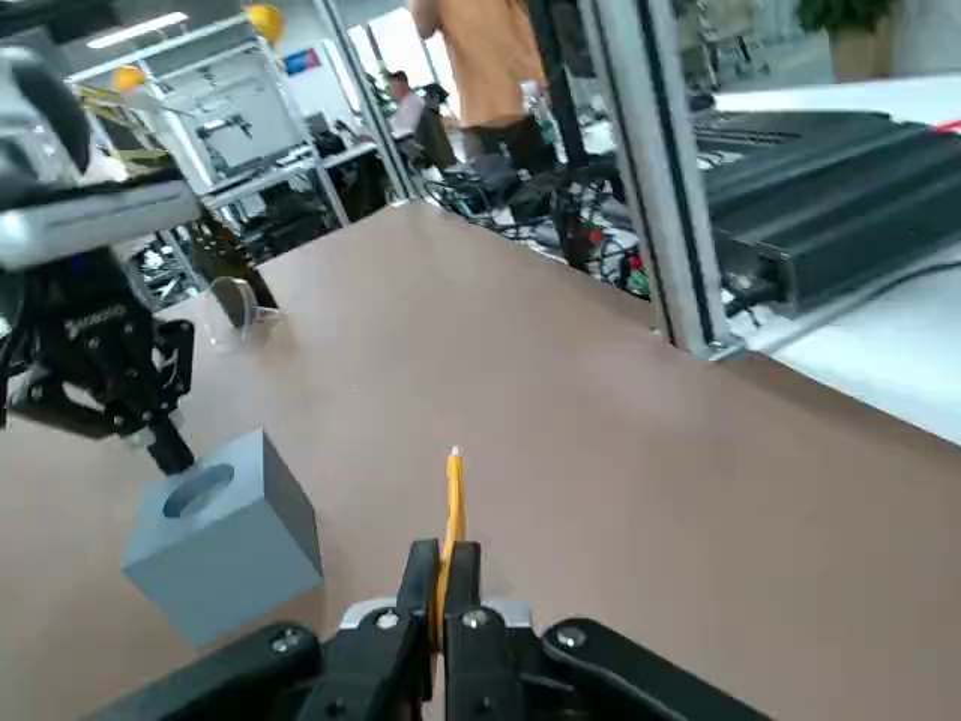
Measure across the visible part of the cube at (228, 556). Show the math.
Physical size ≈ 10.7 cm
Endpoints: (182, 475), (262, 614)
Size in the image = √((262 - 182)² + (614 - 475)²) = 160 px
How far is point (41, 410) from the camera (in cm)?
34.3
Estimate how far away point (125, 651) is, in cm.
39.4
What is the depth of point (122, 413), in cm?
37.5
